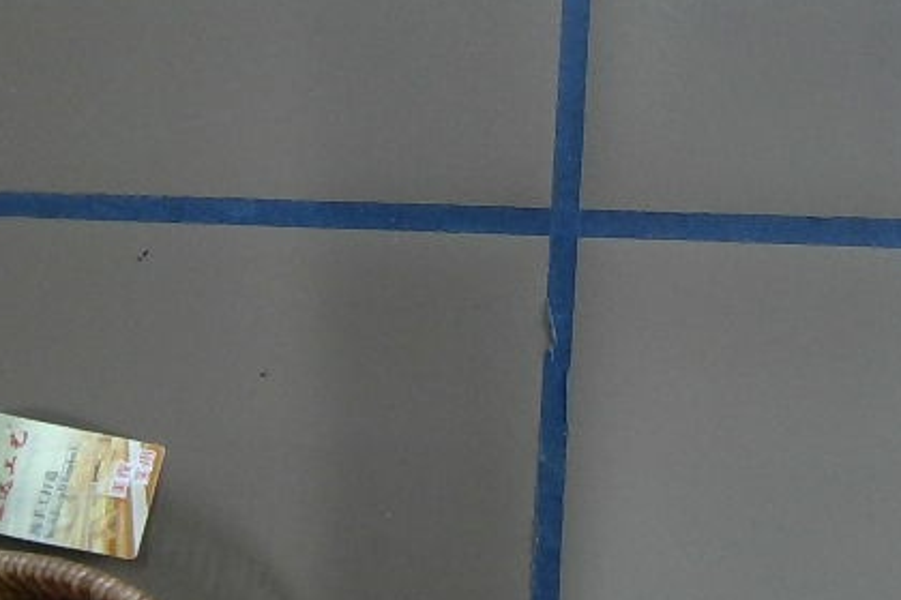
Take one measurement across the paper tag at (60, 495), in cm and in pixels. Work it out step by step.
Actual size ≈ 4.1 cm
Endpoints: (51, 542), (73, 428)
Size in the image = √((73 - 51)² + (542 - 428)²) = 116 px
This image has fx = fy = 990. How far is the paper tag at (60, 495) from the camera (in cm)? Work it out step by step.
Distance from the camera = focal length · actual size / size in the image = 990 · 4.1 / 116 = 35.0 cm
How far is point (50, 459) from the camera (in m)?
0.364
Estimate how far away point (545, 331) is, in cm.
35.3
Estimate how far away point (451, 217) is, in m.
0.358
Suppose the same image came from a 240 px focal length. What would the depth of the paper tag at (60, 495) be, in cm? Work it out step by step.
Distance from the camera = focal length · actual size / size in the image = 240 · 4.1 / 116 = 8.5 cm
